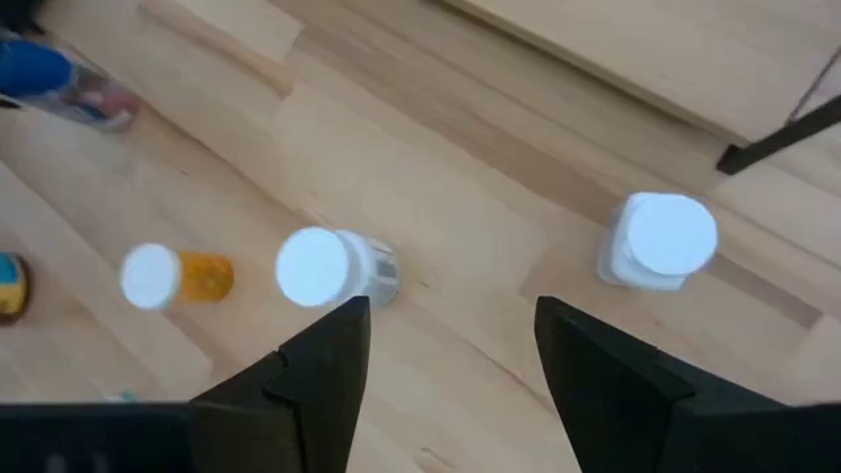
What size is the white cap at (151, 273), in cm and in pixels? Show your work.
Physical span ≈ 4.5 cm
Edges: (151, 243), (151, 309)
Apparent span = 309 − 243 = 66 px
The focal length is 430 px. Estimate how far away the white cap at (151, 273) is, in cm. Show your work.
Distance from the camera = focal length × physical span ÷ apparent span = 430 × 4.5 ÷ 66 = 29.3 cm
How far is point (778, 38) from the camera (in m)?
0.23
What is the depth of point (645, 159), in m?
0.28
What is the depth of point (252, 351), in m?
0.34
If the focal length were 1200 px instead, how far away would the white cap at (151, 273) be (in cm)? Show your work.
Distance from the camera = focal length × physical span ÷ apparent span = 1200 × 4.5 ÷ 66 = 81.8 cm
